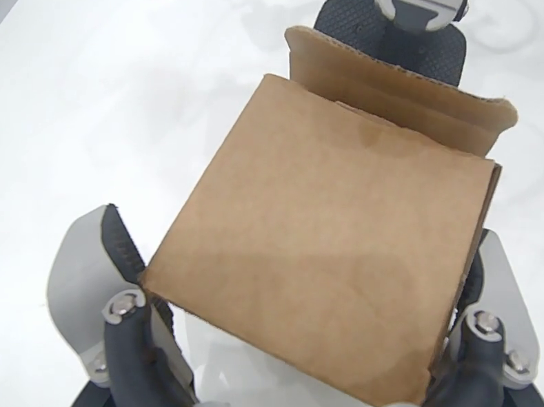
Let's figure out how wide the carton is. About 81 mm.
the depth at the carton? 88 mm.
